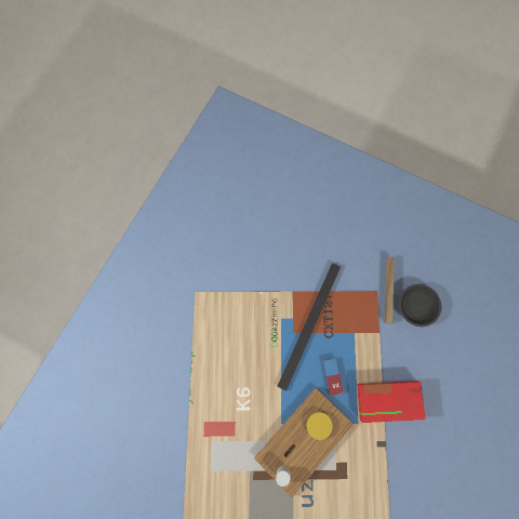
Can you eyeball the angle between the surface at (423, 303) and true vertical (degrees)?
90 deg.
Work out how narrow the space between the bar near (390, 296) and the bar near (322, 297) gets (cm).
7.1cm.
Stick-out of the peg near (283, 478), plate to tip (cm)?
2.4cm.
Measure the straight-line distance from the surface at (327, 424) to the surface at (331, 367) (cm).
7.7cm.
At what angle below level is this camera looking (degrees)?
76 deg.
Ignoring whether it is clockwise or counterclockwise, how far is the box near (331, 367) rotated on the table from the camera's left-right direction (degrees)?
80 deg.
